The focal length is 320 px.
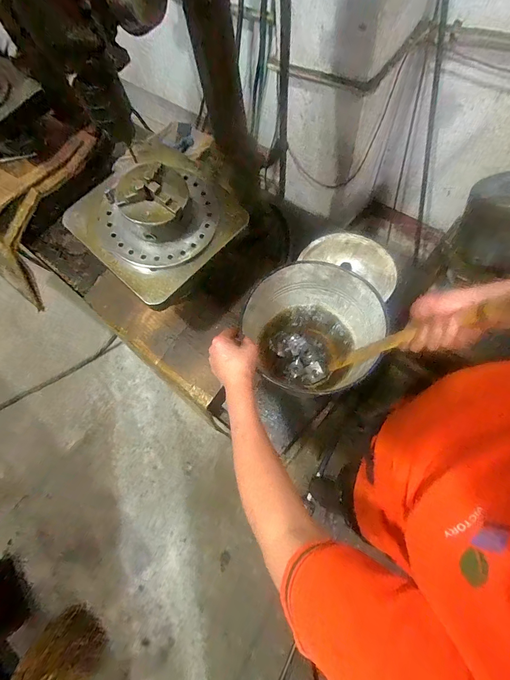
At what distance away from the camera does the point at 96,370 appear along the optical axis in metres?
1.539

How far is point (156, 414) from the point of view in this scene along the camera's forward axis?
4.854 feet

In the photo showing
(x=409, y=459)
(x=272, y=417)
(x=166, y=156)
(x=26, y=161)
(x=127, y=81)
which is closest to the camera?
(x=409, y=459)

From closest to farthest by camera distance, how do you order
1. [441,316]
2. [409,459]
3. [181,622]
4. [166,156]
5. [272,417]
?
[409,459], [441,316], [166,156], [272,417], [181,622]

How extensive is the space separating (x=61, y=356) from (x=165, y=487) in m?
0.889

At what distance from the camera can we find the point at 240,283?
0.809m

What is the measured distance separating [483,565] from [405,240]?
1.639m

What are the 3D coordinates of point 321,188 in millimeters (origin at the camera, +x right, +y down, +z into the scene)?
(275, -624, 1308)

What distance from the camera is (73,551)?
129.7 cm

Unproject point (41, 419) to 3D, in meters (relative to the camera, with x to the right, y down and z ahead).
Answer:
(-1.022, 0.382, 1.513)

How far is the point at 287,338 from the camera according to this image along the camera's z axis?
2.245 feet

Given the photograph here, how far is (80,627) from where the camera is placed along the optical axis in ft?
3.836

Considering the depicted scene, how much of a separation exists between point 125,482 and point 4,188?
46.09 inches

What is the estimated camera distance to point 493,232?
2.907 ft

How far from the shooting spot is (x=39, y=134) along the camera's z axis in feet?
3.353

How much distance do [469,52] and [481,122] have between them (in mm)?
212

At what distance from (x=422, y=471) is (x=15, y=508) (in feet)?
5.706

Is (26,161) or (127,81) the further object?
(127,81)

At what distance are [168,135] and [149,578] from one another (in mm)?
1587

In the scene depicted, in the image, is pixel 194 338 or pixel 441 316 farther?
pixel 194 338

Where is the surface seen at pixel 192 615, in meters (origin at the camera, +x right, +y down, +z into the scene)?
(-0.232, 1.015, 1.164)

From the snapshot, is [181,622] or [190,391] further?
[181,622]

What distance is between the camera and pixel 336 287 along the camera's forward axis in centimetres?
61.7
